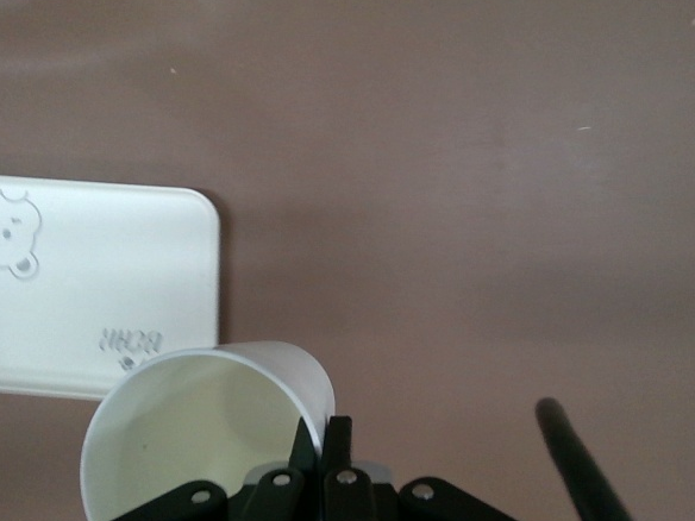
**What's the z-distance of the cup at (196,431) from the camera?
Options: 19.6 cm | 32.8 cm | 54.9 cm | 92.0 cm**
19.6 cm

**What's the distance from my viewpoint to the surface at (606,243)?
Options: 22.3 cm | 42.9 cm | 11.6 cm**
42.9 cm

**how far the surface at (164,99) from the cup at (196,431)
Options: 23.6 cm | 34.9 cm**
34.9 cm

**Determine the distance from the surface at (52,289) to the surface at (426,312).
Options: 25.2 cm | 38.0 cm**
38.0 cm

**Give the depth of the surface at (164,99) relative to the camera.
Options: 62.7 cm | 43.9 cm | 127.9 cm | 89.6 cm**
43.9 cm

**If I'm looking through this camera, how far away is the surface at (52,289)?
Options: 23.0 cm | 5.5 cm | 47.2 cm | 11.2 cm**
47.2 cm

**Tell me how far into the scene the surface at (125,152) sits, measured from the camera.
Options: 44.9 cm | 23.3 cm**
44.9 cm

